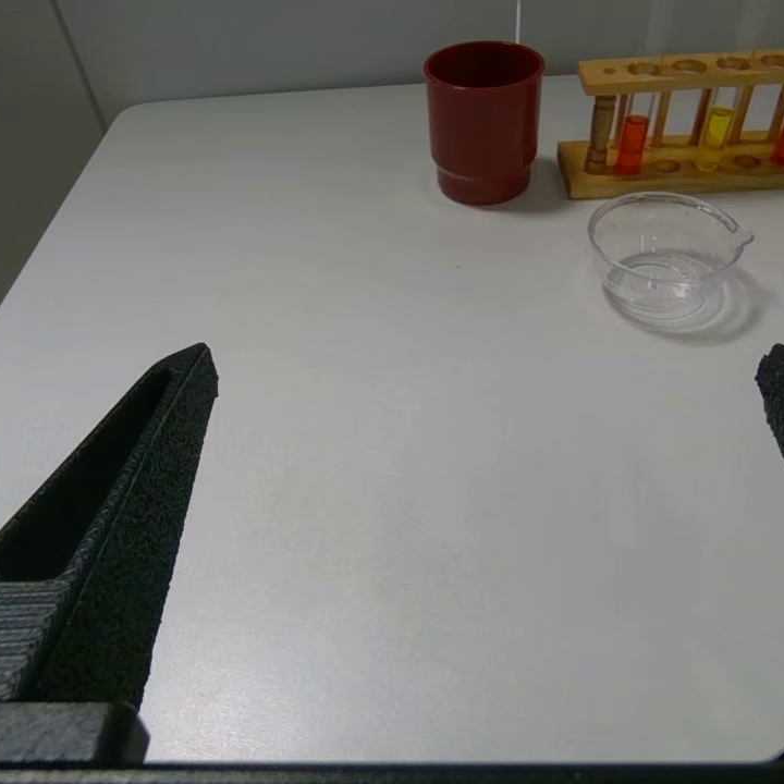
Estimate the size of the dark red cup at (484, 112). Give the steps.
True size ≈ 11.4 cm
Edge pixels: (484, 41), (484, 204)
Apparent size = 204 − 41 = 163 px
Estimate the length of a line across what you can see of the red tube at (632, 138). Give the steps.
True size ≈ 4.0 cm
Edge pixels: (626, 174), (637, 115)
Apparent size = √((637 − 626)² + (174 − 115)²) = 60 px
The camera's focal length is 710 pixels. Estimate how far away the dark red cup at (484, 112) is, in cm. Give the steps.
Distance = focal length × true size / apparent size = 710 × 11.4 / 163 = 49.7 cm
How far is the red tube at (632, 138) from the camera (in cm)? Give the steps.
Distance = focal length × true size / apparent size = 710 × 4.0 / 60 = 47.3 cm
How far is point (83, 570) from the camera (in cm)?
7.6
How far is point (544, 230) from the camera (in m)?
0.484
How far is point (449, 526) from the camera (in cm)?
32.7
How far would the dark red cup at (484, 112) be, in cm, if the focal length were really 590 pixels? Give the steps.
Distance = focal length × true size / apparent size = 590 × 11.4 / 163 = 41.3 cm
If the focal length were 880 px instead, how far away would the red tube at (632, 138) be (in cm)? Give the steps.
Distance = focal length × true size / apparent size = 880 × 4.0 / 60 = 58.7 cm
